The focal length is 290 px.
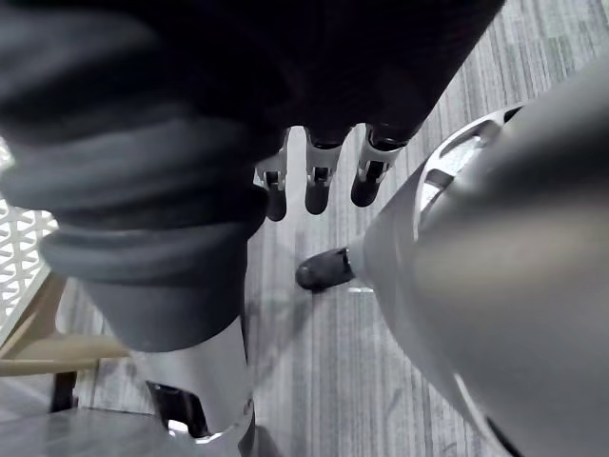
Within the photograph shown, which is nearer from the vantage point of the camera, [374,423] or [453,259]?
[453,259]

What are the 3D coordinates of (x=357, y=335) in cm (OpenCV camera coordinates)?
(11.7, 18.2, 54.9)

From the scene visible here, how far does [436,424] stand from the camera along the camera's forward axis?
487mm

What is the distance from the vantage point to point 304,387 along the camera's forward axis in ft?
1.818

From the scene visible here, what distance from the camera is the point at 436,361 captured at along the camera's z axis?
0.393 feet

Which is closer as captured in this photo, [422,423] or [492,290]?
[492,290]

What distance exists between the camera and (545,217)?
0.284 ft

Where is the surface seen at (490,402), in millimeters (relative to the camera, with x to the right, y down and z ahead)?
(66, 55, 98)

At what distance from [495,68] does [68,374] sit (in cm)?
116.5

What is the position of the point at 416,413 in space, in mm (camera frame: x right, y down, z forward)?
(208, 300, 498)

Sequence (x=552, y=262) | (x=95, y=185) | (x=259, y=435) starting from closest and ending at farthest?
(x=95, y=185)
(x=552, y=262)
(x=259, y=435)

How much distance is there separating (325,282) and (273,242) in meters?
0.156

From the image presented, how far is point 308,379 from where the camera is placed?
55.6 cm

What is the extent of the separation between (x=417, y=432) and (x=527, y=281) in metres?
0.532

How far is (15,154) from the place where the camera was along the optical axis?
40 mm

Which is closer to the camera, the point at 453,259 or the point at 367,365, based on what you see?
the point at 453,259

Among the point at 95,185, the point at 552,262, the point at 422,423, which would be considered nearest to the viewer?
the point at 95,185

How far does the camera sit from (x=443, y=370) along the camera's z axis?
0.380 ft

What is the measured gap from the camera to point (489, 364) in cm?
9.5

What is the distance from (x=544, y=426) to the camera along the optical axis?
8.2 centimetres

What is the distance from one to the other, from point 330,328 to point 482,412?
0.475 m

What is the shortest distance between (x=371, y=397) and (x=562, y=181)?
0.532 meters

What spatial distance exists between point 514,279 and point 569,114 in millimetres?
56
